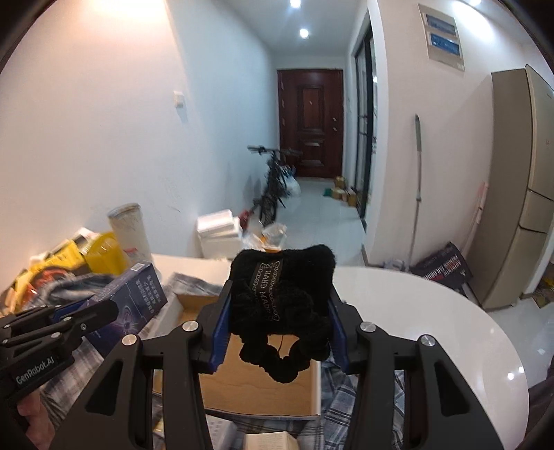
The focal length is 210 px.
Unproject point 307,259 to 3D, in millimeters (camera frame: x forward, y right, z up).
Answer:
(105, 16, -14)

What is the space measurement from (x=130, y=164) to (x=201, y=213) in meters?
0.735

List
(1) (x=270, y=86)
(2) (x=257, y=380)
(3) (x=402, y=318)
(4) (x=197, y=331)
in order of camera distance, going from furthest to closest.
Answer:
(1) (x=270, y=86), (3) (x=402, y=318), (2) (x=257, y=380), (4) (x=197, y=331)

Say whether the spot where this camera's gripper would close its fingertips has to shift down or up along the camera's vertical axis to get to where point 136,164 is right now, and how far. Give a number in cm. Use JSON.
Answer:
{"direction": "up", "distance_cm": 35.8}

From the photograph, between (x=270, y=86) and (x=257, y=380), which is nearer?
(x=257, y=380)

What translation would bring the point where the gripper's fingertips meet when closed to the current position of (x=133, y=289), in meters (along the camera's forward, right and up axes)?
(0.022, -0.126, -0.014)

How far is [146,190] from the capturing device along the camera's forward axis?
0.928 metres

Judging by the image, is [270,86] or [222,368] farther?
[270,86]

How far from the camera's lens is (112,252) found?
15.67 inches

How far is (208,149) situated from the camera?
148.3 cm

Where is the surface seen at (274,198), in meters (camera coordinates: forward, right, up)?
(1.974, -0.016, 0.305)

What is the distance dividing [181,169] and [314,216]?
1.701m

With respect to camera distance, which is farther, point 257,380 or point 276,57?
point 276,57

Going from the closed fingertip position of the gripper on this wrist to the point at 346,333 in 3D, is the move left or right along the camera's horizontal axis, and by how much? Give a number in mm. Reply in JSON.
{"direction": "right", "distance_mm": 26}

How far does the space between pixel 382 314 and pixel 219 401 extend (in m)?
0.305

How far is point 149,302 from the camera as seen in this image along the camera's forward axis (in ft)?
0.537

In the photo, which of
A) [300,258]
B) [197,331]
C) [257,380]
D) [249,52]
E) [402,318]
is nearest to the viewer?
[197,331]

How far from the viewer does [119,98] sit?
608 millimetres

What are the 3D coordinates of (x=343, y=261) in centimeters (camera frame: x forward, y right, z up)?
(170.8, 56.4, -25.0)

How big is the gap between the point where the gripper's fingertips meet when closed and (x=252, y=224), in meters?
2.034

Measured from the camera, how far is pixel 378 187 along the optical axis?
1359mm

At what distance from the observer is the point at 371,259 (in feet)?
4.916

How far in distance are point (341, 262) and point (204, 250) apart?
1077mm

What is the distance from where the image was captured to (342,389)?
0.652 ft

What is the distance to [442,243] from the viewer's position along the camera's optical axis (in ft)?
4.148

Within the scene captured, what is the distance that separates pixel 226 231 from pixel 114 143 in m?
0.896

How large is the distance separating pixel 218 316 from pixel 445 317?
0.433 metres
